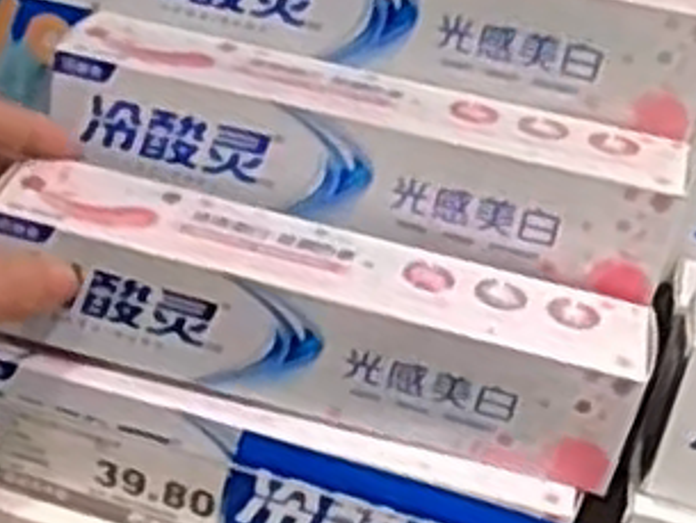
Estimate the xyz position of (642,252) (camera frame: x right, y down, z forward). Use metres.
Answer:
(0.099, -0.003, 0.473)

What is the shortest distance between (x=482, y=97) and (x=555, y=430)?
12.4 centimetres

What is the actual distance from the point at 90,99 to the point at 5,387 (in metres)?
0.11

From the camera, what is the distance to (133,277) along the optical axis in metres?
0.47

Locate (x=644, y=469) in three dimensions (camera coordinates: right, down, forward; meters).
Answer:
(0.097, 0.069, 0.463)

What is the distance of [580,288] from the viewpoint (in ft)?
1.58

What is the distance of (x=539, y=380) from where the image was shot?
0.45 metres

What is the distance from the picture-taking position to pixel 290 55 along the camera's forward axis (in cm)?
51.1

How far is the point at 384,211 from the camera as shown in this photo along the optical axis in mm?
487

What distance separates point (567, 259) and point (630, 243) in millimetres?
22

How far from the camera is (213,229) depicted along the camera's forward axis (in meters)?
0.47

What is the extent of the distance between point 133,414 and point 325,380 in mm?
71

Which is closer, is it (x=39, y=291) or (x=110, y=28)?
(x=39, y=291)

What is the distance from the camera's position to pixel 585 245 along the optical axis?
474 millimetres

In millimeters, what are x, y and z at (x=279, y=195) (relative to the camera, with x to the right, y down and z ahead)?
(-25, -24, 495)

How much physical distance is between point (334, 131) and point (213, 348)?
8.6cm

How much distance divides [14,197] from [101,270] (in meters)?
0.04

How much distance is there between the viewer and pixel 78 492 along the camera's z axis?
500 mm

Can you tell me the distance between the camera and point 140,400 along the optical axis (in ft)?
1.57
